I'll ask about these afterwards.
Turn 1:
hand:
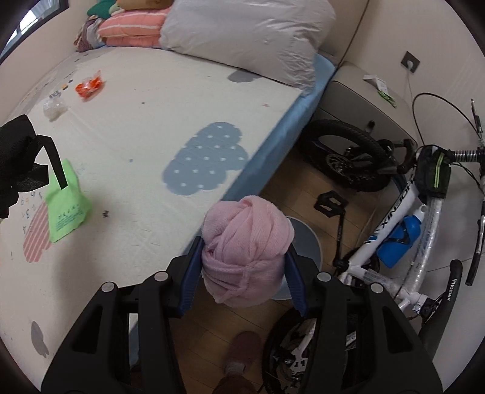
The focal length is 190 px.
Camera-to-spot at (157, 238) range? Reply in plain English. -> About 22.3 cm.
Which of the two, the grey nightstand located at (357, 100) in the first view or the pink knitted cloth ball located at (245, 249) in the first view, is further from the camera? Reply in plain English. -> The grey nightstand sits farther back.
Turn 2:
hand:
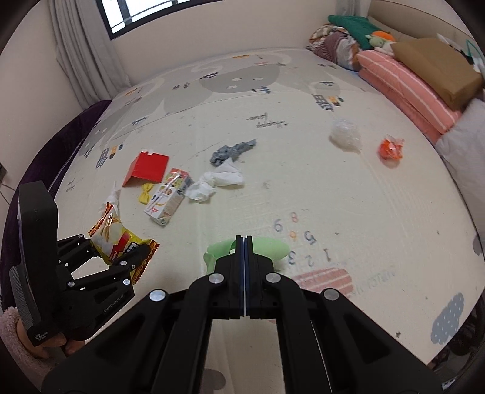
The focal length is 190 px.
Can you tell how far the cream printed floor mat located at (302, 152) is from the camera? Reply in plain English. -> The depth is 42.5 cm.
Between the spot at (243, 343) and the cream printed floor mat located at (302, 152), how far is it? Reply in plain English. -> Around 41.9 cm, point to point.
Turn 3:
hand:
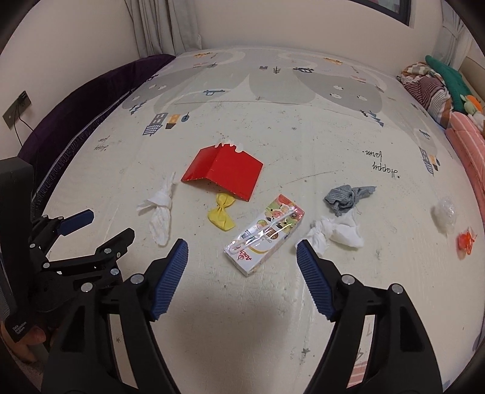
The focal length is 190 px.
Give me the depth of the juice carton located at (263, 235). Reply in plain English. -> Roughly 25.0 cm from the viewpoint.
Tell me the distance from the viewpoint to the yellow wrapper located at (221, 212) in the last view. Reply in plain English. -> Maybe 30.5 cm.
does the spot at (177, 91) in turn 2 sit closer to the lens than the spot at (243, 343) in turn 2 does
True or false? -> False
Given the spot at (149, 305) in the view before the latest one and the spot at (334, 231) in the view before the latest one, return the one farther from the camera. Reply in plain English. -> The spot at (334, 231) in the view before the latest one is deeper.
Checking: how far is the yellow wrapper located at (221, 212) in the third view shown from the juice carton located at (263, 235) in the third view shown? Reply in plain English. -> Roughly 8.8 cm.
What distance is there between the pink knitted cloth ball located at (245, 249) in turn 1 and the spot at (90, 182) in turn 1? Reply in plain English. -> 31.4 cm
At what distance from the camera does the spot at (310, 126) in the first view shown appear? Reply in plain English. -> 66.3 cm.
